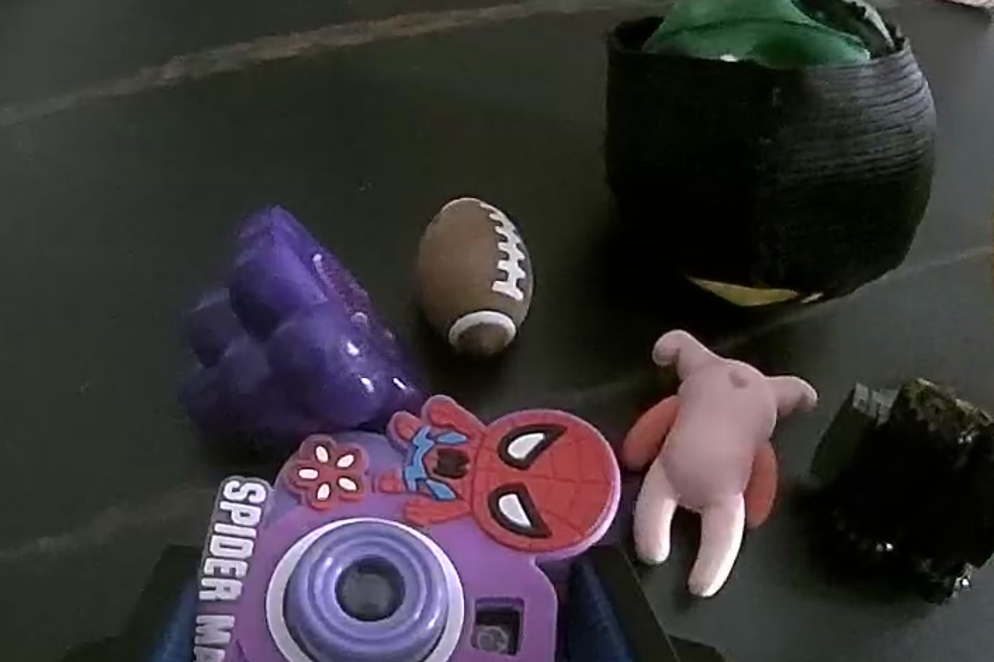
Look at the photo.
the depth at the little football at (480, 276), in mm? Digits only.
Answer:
140
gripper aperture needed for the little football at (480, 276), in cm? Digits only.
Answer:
1.9
